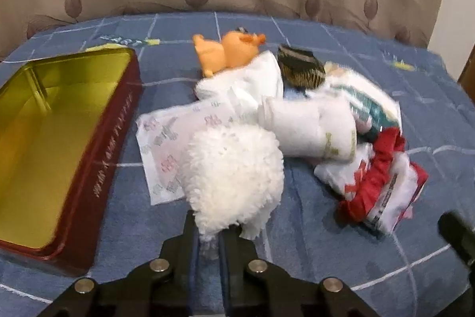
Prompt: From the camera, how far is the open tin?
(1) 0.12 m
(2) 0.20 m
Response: (2) 0.20 m

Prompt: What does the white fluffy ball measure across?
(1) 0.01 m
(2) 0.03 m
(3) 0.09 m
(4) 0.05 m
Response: (4) 0.05 m

